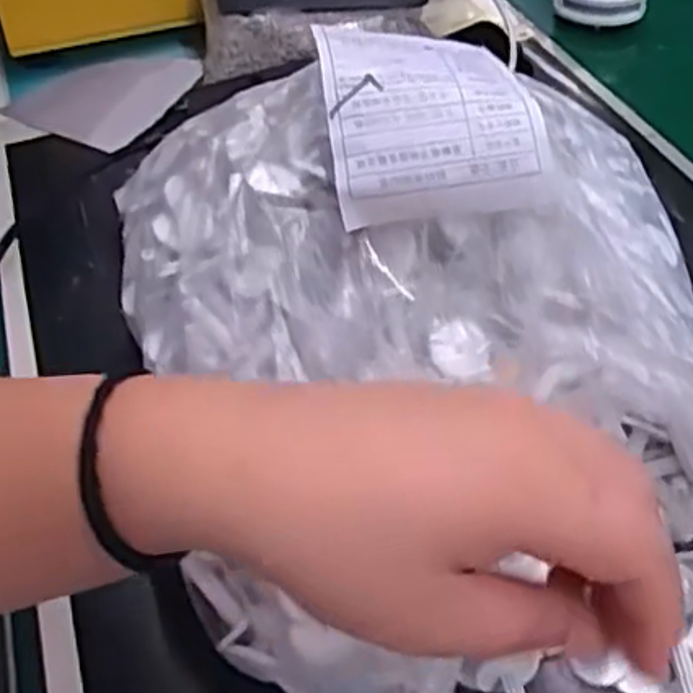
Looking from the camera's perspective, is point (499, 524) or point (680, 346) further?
point (680, 346)

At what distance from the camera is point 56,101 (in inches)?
23.73

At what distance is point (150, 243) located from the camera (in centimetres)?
37.0

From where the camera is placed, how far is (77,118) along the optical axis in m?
0.581

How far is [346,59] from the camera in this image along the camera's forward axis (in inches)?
13.14

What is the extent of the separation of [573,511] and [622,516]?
0.039 ft

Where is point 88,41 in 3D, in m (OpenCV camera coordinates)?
(-0.173, -0.204, 0.626)

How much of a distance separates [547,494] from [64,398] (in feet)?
0.439

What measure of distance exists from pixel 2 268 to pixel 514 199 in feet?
0.905

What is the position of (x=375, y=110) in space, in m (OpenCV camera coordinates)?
(0.010, -0.081, 0.319)

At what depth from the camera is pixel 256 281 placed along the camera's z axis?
324 millimetres

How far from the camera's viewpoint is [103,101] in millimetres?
584

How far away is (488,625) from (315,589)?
43 mm

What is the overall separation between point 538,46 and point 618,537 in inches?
19.43

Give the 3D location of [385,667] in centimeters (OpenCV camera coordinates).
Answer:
(1.3, 9.8, 30.7)

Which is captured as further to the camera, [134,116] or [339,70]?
[134,116]

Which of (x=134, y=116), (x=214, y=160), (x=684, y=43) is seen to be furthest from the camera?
(x=684, y=43)

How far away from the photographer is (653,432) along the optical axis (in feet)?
1.096

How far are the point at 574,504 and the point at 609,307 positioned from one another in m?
0.091

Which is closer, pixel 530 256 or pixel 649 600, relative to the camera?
pixel 649 600

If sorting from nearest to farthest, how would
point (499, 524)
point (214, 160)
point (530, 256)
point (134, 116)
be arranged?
1. point (499, 524)
2. point (530, 256)
3. point (214, 160)
4. point (134, 116)

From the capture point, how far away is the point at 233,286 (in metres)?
0.330

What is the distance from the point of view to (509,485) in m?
0.220
